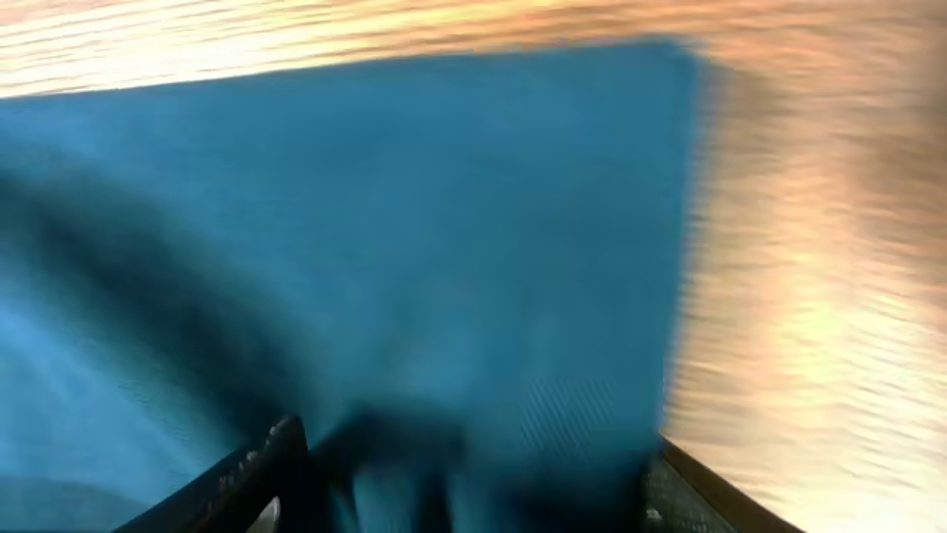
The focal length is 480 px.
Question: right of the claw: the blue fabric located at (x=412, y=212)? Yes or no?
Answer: No

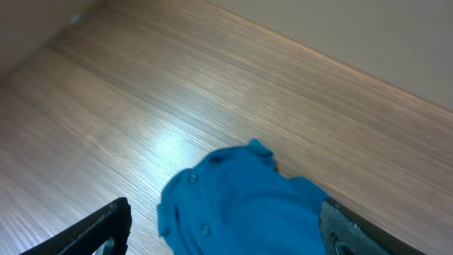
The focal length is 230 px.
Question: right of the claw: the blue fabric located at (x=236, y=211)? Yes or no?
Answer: Yes

